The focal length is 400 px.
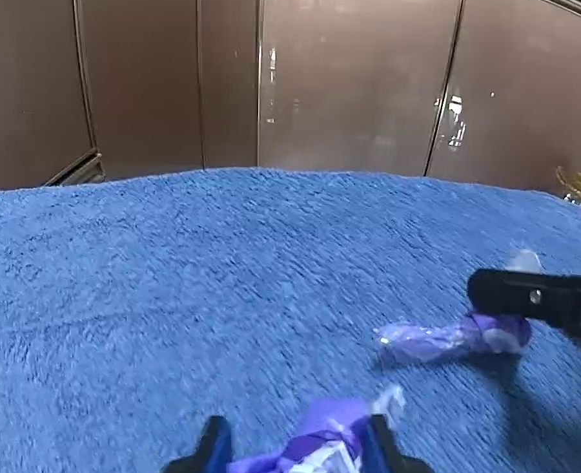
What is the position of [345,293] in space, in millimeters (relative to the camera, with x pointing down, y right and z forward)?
(29, 28, 200)

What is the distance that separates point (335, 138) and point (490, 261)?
80.9cm

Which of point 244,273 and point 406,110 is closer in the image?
point 244,273

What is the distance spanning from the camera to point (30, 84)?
0.318 metres

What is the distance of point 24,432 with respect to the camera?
0.410ft

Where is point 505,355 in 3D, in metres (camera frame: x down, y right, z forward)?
(0.055, 0.108, 0.172)

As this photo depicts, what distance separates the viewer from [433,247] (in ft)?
0.775

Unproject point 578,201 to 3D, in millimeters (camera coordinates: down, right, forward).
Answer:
(-122, 680, 771)

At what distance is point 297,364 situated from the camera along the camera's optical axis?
163 millimetres

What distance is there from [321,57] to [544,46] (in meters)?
0.525

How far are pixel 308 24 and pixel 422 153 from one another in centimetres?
42.0

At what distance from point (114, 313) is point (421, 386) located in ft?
0.493

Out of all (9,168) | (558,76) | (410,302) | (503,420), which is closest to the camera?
(503,420)

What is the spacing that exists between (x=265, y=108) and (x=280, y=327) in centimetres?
90.0

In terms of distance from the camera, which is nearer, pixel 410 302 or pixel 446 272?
pixel 410 302

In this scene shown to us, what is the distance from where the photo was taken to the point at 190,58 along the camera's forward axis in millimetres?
618

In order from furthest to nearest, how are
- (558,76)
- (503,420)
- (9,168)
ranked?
(558,76) > (9,168) > (503,420)

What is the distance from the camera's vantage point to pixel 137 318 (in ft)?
0.589

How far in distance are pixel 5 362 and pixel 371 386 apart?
0.582ft

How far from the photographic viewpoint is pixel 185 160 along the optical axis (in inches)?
27.35

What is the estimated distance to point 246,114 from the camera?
0.938 m

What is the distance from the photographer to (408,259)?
22.6 centimetres

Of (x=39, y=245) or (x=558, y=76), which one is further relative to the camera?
(x=558, y=76)
